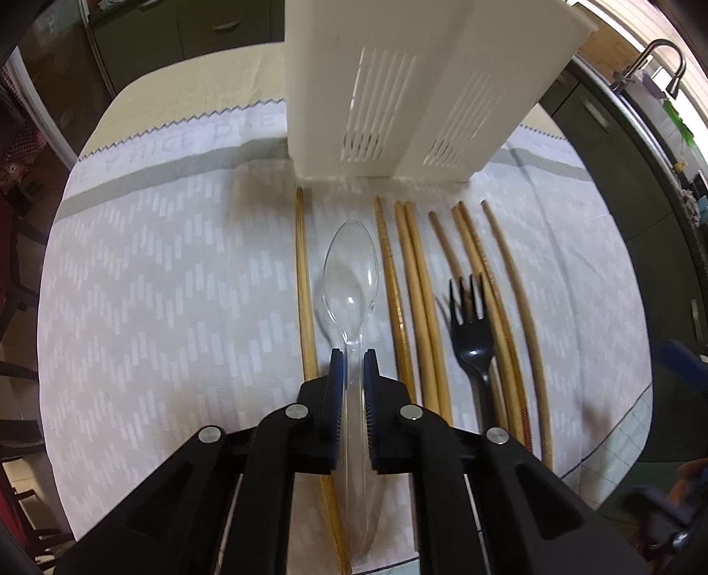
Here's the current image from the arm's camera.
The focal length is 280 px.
Q: Which is the more distant of point column 562, row 303 and point column 451, row 121? Tell me briefly.
A: Point column 562, row 303 is further away.
Q: Of the two, point column 248, row 124 and point column 372, row 386, which one is farther back? Tell me briefly.
A: That's point column 248, row 124.
Q: What is the distance between point column 562, row 303 and point column 372, row 386, measured point to point? [centimeters] A rough figure will do. Tell me briefly.
A: 18 cm
Q: How far away does point column 489, row 441 sit from the point where this was shot? [centimeters] A rough figure will do. Tell me briefly.
A: It's 6 cm away.
Q: How far away from the viewer does point column 427, row 210 sit? [centimeters] A rough figure will do. Tell me briefly.
A: 18 cm, roughly.
Q: does point column 536, row 241 sit further than 25 cm away from the lens
Yes or no?
A: No.
